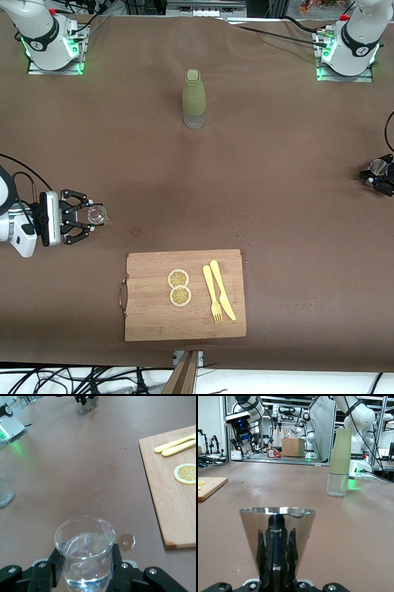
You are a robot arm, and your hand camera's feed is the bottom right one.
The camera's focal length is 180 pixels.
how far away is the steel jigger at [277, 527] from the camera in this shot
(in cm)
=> 9.7
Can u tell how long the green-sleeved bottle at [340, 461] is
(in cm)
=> 23.0
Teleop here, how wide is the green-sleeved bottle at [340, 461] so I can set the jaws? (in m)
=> 0.068
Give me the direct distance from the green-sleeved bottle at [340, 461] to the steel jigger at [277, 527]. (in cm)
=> 55.6
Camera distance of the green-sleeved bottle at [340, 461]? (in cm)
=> 59.9
